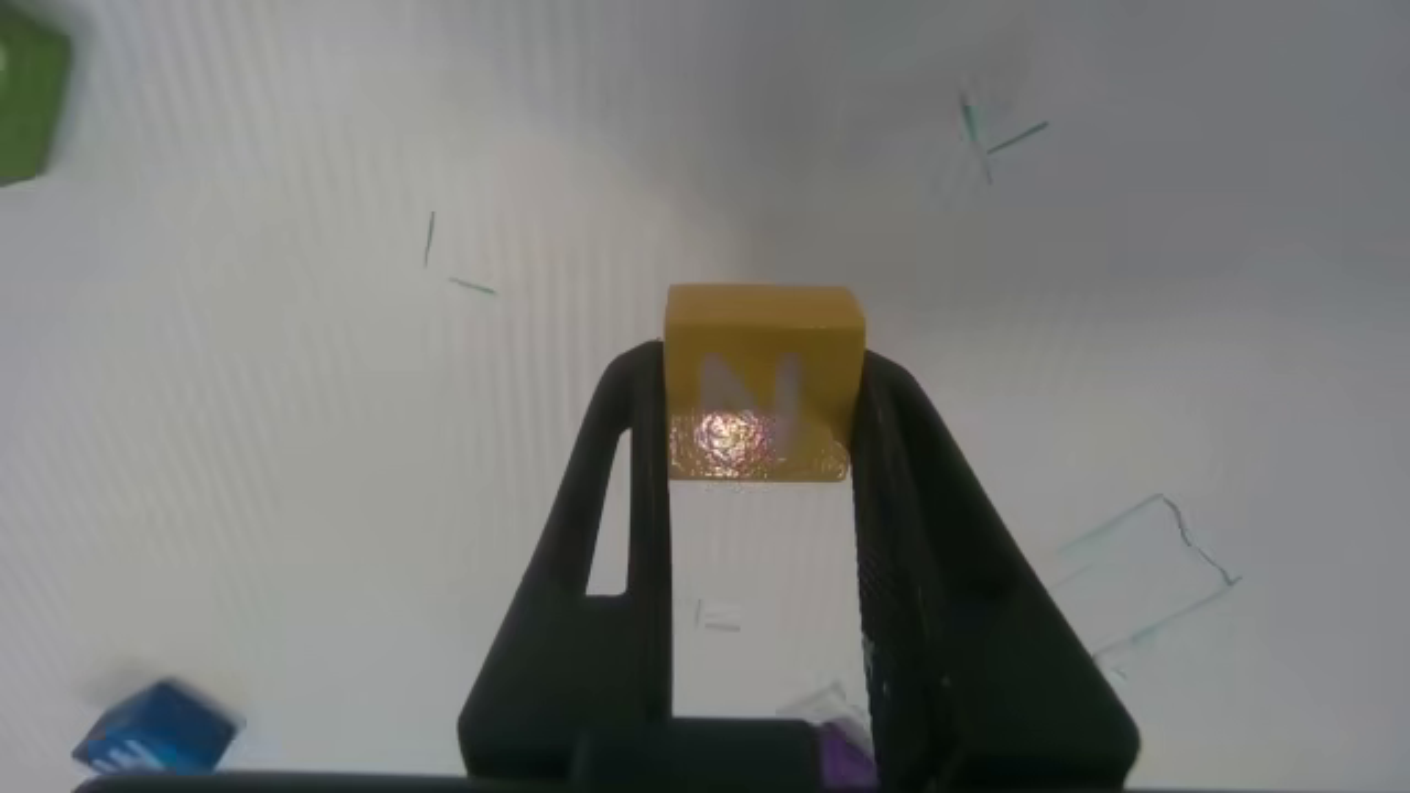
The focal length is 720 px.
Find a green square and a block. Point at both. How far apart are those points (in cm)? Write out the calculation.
Green square: at (40, 45), depth ≈ 12.6 cm
Block: at (765, 342), depth ≈ 10.8 cm
Gap across the image ≈ 13.8 cm
Depth gap = 12.6 - 10.8 = 1.8 cm
Straight-line distance = √(gap across the image² + depth gap²) = √(13.8² + 1.8²) = 13.9 cm
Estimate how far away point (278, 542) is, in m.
0.19
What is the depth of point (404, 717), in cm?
22.9
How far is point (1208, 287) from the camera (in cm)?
15.8
